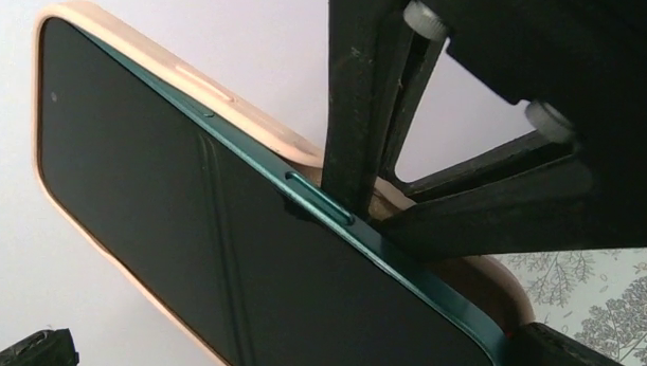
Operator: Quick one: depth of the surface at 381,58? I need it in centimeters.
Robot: 7.1 cm
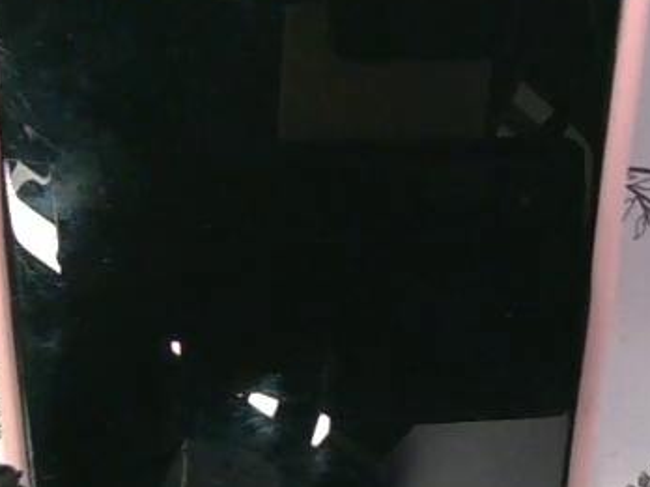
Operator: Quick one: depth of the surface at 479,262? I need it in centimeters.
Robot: 10.6 cm
